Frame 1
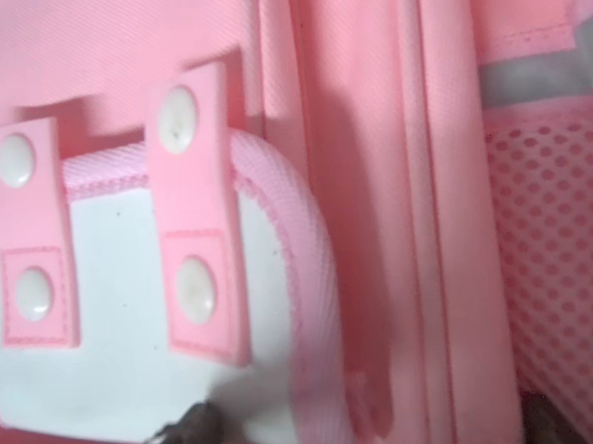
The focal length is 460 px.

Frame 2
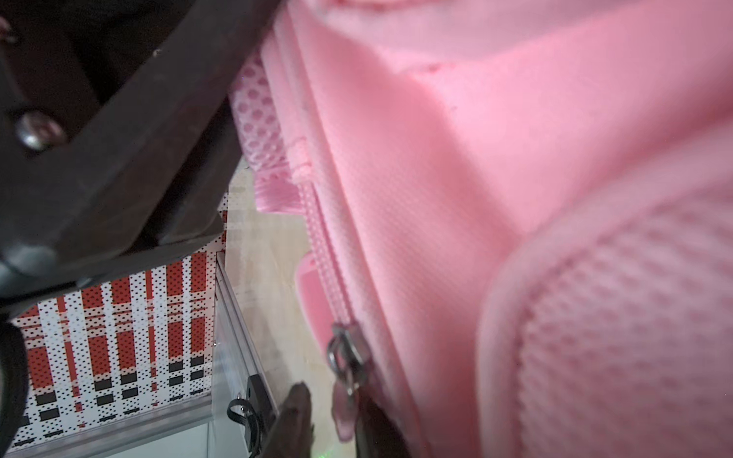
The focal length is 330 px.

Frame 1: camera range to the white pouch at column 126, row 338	11.5 centimeters
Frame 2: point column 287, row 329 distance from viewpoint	25.0 centimeters
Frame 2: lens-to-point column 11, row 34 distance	5.6 centimeters
